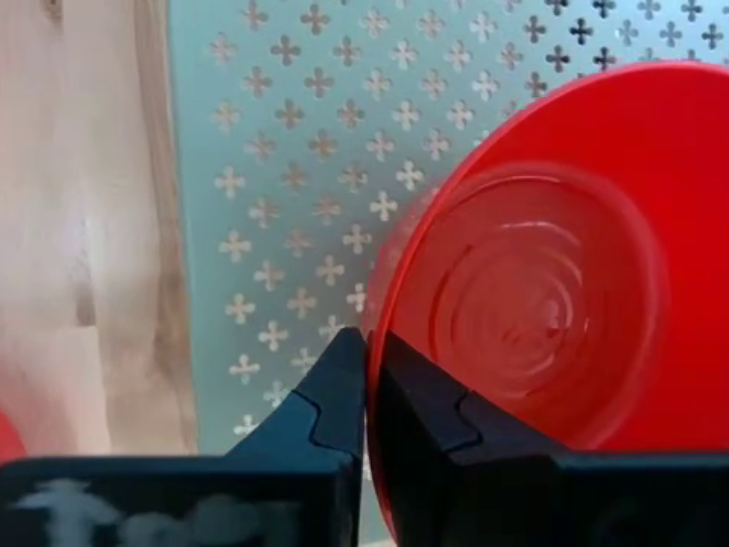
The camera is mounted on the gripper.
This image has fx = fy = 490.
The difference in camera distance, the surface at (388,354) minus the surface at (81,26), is -13 centimetres.
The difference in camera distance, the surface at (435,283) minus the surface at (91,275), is -9 centimetres.
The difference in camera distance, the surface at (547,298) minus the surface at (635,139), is 3 centimetres.
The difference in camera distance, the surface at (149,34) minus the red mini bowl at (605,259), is 8 centimetres.
